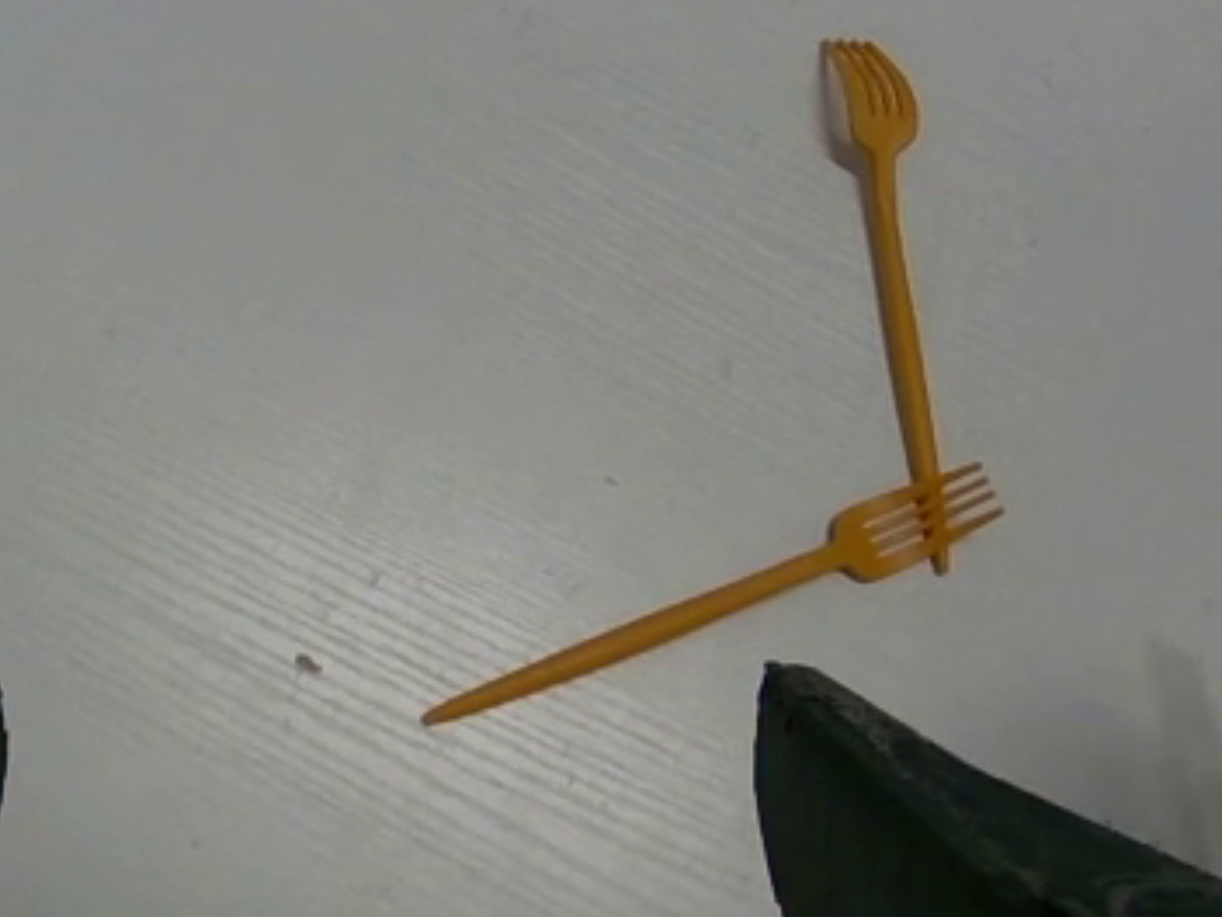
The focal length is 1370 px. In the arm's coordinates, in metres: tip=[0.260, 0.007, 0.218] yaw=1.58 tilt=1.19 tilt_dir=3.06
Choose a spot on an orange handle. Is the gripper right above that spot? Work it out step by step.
Orange handle: pixel (630, 640)
Spot straight below the gripper: (225, 842)
Gap right in the picture: about 0.108 m
Gap up in the picture: about 0.056 m
Picture right, in the arm's axes = (cos(yaw), sin(yaw)) = (cos(1.58), sin(1.58)) = (-0.009, 1.000)
Picture up, in the arm's axes = (-sin(yaw), cos(yaw)) = (-1.000, -0.009)
Move = gap right * picture right + gap up * picture up = 0.108 * (-0.009, 1.000) + 0.056 * (-1.000, -0.009) = (-0.057, 0.107) m
Target = tip + move = (0.260, 0.007) + (-0.057, 0.107) = (0.203, 0.114) m
Length of the move = sqrt((-0.057)^2 + 0.107^2) = 0.121 m
Lined up (within 0.02 m)? 0.121 >= 0.02, so no
